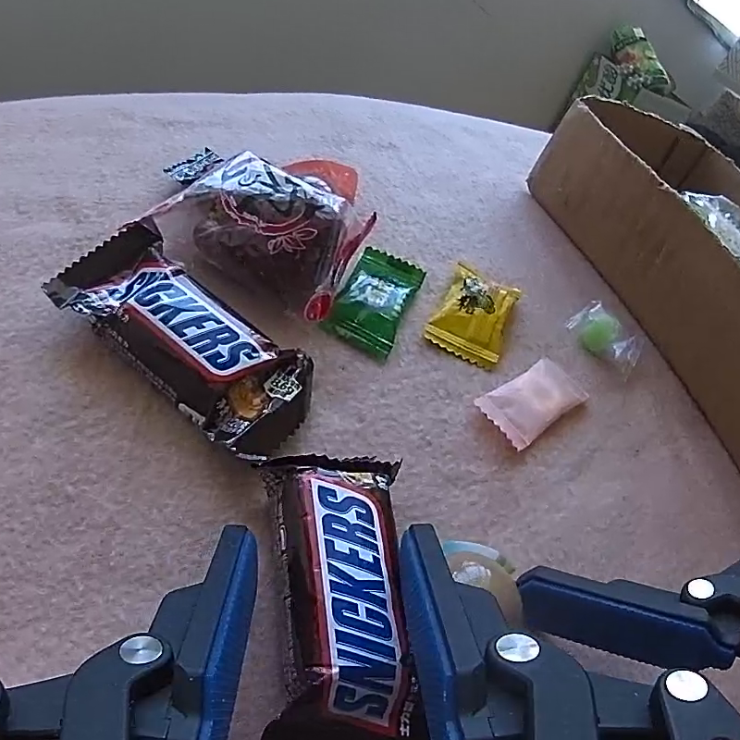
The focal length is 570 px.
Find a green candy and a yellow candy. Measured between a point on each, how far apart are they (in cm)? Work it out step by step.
Green candy: at (375, 302), depth: about 18.8 cm
Yellow candy: at (474, 315), depth: about 19.5 cm
Difference across the image: about 3.6 cm
Depth difference = 19.5 - 18.8 = 0.7 cm
Distance = sqrt(difference across the image^2 + depth difference^2) = sqrt(3.6^2 + 0.7^2) = 3.7 cm
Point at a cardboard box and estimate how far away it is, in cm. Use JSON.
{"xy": [710, 318], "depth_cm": 19.5}
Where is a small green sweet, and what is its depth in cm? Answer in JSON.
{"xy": [601, 334], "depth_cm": 20.6}
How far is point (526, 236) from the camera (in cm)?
25.3
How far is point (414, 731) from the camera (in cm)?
9.8
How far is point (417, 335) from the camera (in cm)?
19.2
